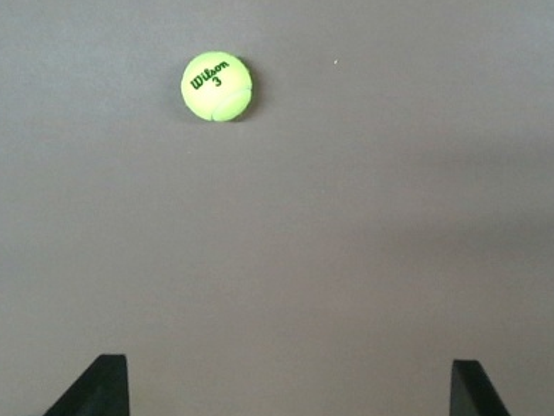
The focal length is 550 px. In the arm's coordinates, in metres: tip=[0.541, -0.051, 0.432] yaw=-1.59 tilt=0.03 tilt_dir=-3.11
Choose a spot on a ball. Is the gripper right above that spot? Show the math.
Ball: pixel (217, 85)
Spot straight below the gripper: (315, 194)
Error right in the picture ≈ -0.088 m
Error up in the picture ≈ 0.113 m
Picture right, in the arm's axes = (cos(yaw), sin(yaw)) = (cos(-1.59), sin(-1.59)) = (-0.019, -1.000)
Picture up, in the arm's axes = (-sin(yaw), cos(yaw)) = (1.000, -0.019)
Move = error right × picture right + error up × picture up = -0.088 × (-0.019, -1.000) + 0.113 × (1.000, -0.019) = (0.115, 0.086) m
New position = tip + move = (0.541, -0.051) + (0.115, 0.086) = (0.656, 0.035) m
Length of the move = √(0.115² + 0.086²) = 0.144 m
Lined up (within 0.02 m)? 0.144 ≥ 0.02, so no
